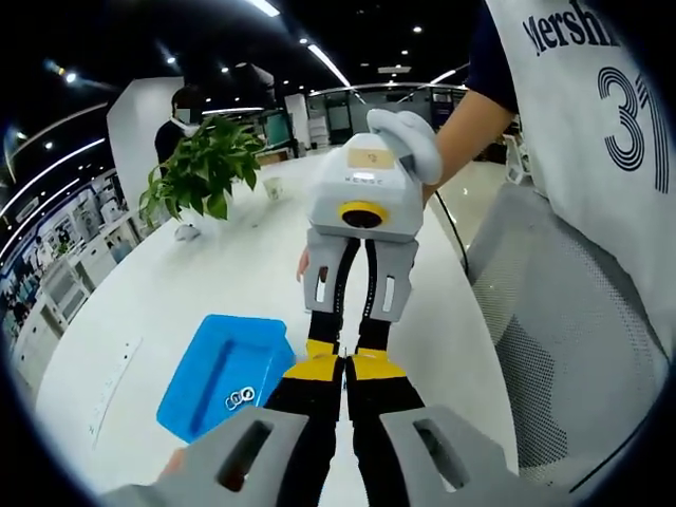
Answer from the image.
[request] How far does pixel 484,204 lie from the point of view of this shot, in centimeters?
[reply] 238.2 centimeters
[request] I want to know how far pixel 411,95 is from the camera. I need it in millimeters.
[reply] 4527 millimeters
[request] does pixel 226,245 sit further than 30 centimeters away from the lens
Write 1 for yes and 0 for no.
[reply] 1
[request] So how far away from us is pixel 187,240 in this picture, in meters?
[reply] 0.613 meters
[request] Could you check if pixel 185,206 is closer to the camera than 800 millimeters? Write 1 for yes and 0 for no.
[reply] 1
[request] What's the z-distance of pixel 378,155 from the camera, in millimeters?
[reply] 112 millimeters
